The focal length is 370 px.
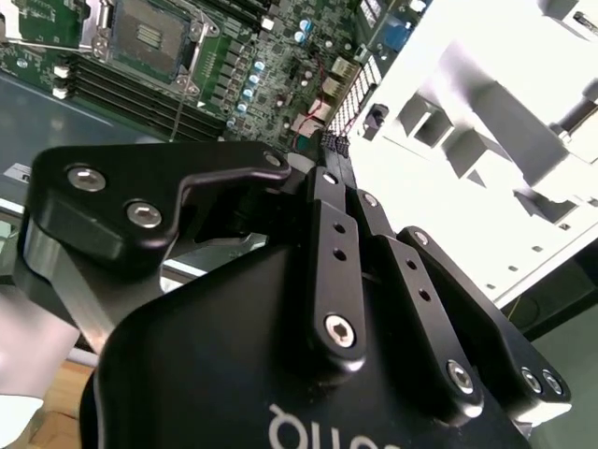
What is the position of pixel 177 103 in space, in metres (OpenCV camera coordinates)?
(-0.110, -0.111, 0.342)

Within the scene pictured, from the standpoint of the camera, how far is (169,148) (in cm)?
9.5

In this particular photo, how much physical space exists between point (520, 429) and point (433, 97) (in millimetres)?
309

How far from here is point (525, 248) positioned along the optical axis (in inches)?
17.97

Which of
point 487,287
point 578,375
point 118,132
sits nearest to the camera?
point 118,132

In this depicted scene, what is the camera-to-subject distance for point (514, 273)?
19.07 inches

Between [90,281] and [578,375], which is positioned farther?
[578,375]

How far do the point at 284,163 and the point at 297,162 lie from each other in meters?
0.019

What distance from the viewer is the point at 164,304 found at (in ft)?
0.213

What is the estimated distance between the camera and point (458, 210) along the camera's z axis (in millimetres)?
424

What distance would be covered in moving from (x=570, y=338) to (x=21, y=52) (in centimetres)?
217.8

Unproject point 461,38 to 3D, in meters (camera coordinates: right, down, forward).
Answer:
(0.138, -0.155, 0.308)

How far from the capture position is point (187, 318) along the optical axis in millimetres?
64

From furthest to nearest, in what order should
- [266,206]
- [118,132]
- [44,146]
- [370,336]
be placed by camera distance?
[118,132], [44,146], [266,206], [370,336]

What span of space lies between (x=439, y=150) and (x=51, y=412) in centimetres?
130.8

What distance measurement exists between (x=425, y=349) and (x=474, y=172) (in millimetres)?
341

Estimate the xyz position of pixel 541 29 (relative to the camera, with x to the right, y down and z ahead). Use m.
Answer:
(0.200, -0.159, 0.300)

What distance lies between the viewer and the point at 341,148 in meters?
0.159

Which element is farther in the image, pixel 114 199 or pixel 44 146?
pixel 44 146

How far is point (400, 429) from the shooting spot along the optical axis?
0.220 ft

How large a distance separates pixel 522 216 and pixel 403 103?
32.6 cm

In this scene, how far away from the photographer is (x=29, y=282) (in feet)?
0.277

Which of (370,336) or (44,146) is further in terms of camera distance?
(44,146)
